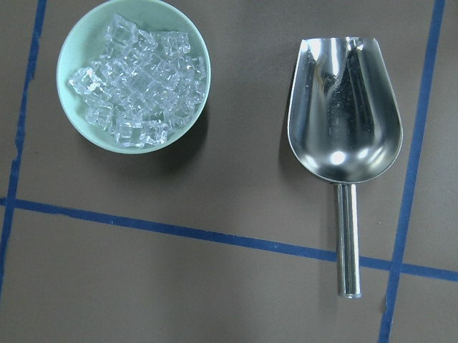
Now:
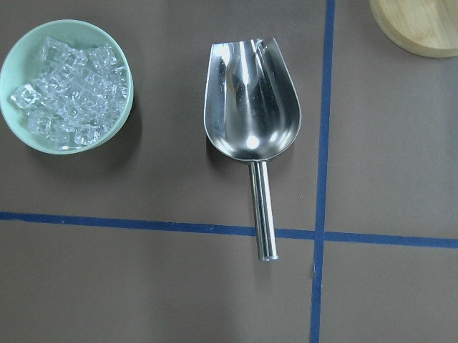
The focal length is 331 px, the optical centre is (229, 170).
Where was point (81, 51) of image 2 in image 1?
[151, 35]
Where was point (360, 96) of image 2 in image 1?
out of view
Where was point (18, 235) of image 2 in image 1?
[62, 231]
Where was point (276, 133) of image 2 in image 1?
[367, 149]
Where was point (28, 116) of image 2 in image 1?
[86, 103]
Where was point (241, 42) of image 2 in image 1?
[333, 39]
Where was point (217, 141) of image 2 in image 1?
[301, 154]
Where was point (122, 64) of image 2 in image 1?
[198, 54]
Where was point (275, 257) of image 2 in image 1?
[358, 295]
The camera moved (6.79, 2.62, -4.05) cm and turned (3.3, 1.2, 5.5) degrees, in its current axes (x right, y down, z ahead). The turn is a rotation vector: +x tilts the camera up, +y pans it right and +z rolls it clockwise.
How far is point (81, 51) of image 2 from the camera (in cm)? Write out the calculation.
In image 1: (151, 35)
Lens distortion: small
With the camera's turn undone = (151, 35) rotated by (-3.3, -1.2, -5.5) degrees = (134, 64)
Parallax in x = 134 − 81 = 53 px
Pixels from centre = 134 − 229 = -95 px
Depth = (focal length × move right − pixels from centre × move ahead) / parallax = (331 × 6.79 − (-95) × (-4.05)) / 53 = (2247.49 − 384.75) / 53 = 1862.74 / 53 = 35.1 cm
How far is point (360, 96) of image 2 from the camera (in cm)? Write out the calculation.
In image 1: out of view, so can't triangulate
Depth by eye ≈ 37.0 cm
